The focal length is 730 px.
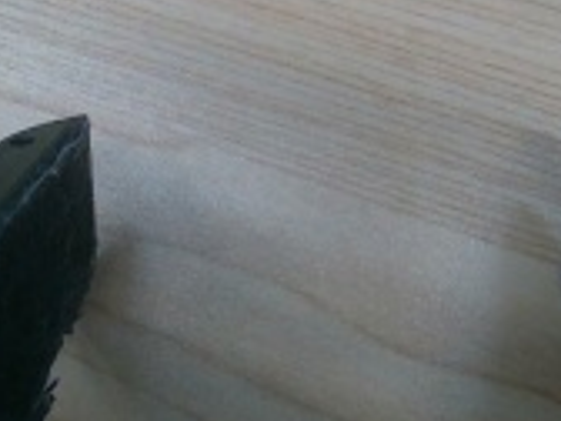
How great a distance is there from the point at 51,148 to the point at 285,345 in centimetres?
4.2

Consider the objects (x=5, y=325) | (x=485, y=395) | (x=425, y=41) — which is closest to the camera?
(x=5, y=325)

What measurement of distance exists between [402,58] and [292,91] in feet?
0.065

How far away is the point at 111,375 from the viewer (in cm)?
10.0

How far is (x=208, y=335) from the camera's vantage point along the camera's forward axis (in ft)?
0.335

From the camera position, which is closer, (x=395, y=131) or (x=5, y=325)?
(x=5, y=325)

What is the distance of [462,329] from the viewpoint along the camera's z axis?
4.06 inches

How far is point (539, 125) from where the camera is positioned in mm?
116

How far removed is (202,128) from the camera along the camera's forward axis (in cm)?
11.5

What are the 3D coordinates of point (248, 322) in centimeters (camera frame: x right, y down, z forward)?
(-0.4, 1.5, 10.3)

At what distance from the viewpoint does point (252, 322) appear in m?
0.103

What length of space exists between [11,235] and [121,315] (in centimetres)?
3.7

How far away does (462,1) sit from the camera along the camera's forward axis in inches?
4.94

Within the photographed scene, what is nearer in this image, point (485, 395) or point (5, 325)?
point (5, 325)

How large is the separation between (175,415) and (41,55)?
0.207 feet

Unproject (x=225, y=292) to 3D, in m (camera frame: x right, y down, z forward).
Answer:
(-0.008, 0.011, 0.105)

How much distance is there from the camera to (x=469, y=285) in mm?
106

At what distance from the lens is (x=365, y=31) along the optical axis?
0.123 meters

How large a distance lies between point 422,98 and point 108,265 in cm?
5.6

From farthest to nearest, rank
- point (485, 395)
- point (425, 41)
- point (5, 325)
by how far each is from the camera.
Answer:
point (425, 41) → point (485, 395) → point (5, 325)

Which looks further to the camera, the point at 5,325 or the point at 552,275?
the point at 552,275

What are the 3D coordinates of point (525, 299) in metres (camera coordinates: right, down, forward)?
(0.035, 0.012, 0.105)
